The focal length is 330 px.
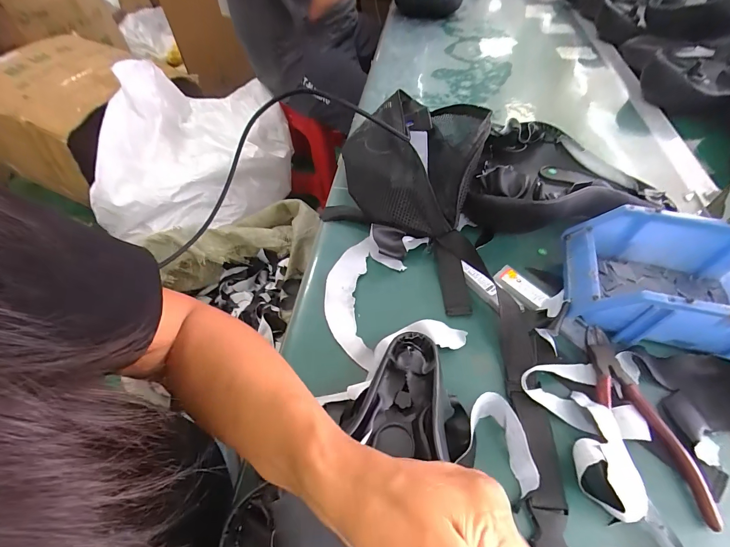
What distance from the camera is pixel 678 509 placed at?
0.256 metres

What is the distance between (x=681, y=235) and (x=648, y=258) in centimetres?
4.0

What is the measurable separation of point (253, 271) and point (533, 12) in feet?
3.768

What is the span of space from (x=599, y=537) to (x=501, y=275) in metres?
0.232

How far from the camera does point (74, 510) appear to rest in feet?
0.433

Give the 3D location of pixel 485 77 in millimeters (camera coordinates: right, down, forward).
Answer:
(265, -431, 735)

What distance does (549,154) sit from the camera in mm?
462

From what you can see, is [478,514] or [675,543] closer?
[478,514]

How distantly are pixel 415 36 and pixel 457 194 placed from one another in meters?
0.760

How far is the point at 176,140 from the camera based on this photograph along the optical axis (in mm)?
1332

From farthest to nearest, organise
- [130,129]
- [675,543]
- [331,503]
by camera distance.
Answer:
[130,129] → [675,543] → [331,503]

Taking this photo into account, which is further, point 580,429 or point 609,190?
point 609,190

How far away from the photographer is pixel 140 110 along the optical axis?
117.3cm

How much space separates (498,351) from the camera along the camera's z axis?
33.4 cm

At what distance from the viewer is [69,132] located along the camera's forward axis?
130.2cm

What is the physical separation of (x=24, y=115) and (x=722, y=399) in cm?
216.9

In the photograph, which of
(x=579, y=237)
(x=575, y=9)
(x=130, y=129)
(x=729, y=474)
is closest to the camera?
(x=729, y=474)

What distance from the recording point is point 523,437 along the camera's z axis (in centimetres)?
26.3

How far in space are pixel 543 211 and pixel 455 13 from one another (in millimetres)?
1050

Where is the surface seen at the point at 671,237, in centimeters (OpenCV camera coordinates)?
(32.3, -3.8, 35.2)

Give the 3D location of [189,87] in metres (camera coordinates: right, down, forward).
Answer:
(-0.769, -0.813, 1.459)

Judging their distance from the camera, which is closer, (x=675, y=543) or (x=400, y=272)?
(x=675, y=543)

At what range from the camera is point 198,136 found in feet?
4.240
